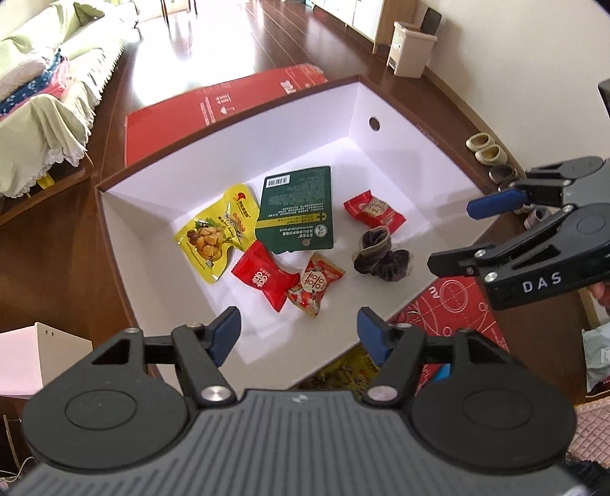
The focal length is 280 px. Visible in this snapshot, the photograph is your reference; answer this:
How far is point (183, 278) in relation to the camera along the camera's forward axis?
297 millimetres

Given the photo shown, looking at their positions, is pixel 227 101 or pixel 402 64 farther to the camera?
pixel 402 64

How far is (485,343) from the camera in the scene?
0.078 metres

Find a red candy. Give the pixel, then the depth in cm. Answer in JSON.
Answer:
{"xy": [263, 280], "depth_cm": 28.5}

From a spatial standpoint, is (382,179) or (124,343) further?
(382,179)

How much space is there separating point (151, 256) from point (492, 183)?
1606 millimetres

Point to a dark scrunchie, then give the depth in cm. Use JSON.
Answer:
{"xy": [381, 253], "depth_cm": 26.9}

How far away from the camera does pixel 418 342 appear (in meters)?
0.084

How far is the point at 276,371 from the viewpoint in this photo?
0.851 ft

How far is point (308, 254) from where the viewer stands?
1.021 ft

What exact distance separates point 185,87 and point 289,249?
5.664 feet

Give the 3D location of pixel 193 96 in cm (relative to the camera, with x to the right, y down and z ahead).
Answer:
(-19.4, -26.7, 44.5)

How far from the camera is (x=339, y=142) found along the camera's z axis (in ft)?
1.296

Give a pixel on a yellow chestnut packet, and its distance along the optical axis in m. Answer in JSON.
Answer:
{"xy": [217, 234], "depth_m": 0.303}

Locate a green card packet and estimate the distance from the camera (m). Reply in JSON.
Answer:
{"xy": [297, 208], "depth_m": 0.316}

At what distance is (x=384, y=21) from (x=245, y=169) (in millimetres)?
2041

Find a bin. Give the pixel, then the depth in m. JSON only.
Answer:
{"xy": [410, 47], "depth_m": 1.462}

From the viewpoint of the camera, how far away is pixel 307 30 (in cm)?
201.0

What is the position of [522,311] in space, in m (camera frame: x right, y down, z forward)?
(0.988, 0.303, 0.942)

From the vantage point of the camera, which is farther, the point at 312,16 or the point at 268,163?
the point at 312,16

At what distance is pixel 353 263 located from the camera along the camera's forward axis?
0.949 feet

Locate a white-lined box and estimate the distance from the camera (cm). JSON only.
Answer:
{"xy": [354, 110], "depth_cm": 35.4}

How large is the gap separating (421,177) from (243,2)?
3703 millimetres
